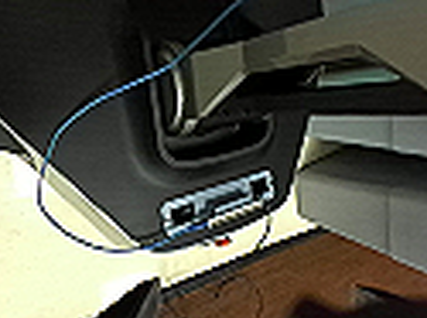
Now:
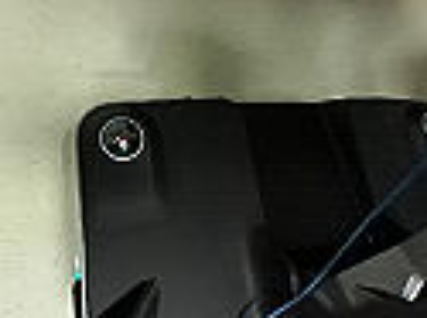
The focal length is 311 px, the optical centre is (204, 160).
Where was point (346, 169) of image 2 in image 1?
out of view
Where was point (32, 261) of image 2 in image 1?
out of view
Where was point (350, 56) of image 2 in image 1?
out of view
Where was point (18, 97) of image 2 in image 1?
out of view
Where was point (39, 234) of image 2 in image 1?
out of view
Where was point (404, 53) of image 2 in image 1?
out of view
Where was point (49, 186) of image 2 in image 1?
out of view
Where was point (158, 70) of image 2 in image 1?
out of view
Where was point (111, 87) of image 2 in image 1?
out of view
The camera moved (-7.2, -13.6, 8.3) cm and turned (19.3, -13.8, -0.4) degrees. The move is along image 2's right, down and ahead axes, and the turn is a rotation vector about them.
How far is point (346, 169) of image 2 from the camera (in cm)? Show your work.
Match in image 1: out of view, so can't triangulate
Depth ~ 50.6 cm
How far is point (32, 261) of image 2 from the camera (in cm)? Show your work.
Match in image 1: out of view, so can't triangulate
Depth ~ 59.1 cm
